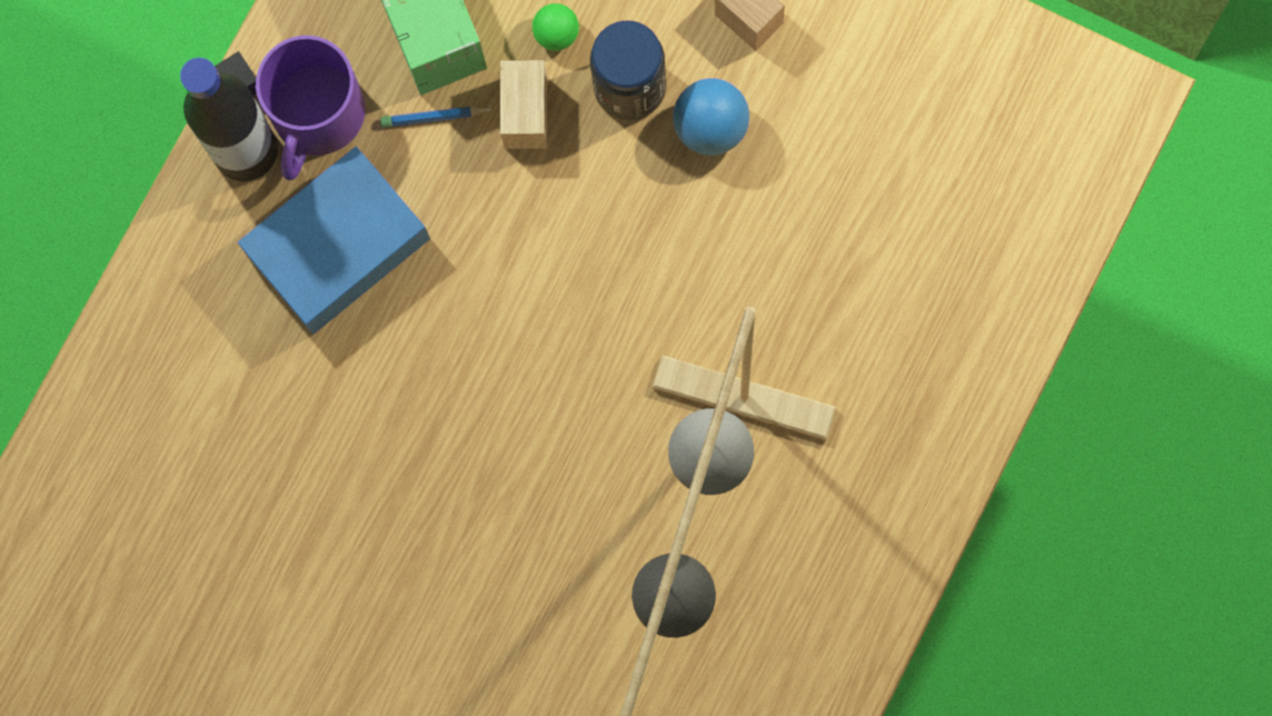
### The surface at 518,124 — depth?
2.43 meters

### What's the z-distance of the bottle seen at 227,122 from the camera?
2.33 meters

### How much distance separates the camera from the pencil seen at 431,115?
2.48 meters

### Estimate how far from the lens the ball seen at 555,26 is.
2.45 meters

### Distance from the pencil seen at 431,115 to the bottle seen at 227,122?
0.22 meters

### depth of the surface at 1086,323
3.26 meters

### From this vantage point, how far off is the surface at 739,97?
2.42 meters

